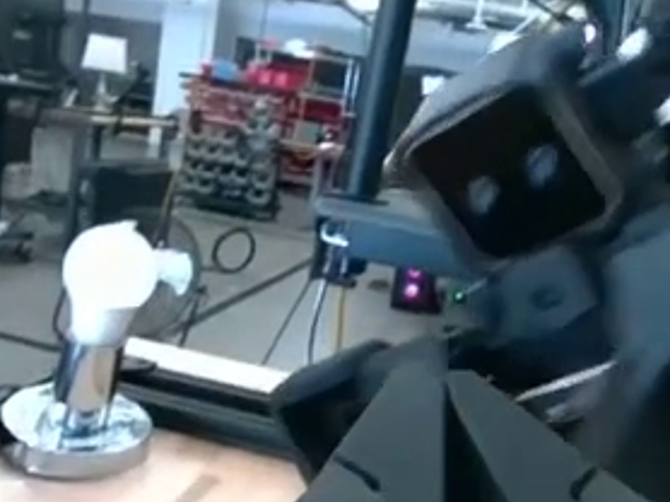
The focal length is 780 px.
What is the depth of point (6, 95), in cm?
395.3
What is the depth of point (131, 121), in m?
4.561
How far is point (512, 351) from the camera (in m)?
0.202
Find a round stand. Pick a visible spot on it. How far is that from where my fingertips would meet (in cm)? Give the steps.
Where the fingertips would meet: pixel (450, 402), depth ~ 11.0 cm
Round stand: pixel (73, 447), depth ~ 48.9 cm
Ahead = object depth - fingertip depth = 48.9 - 11.0 = 37.9 cm
Right of the fingertips ~ -20.2 cm
Down from the fingertips ~ 9.5 cm
Distance = sqrt(ahead**2 + right**2 + down**2) = sqrt(37.9**2 + (-20.2)**2 + 9.5**2) = 44.0 cm
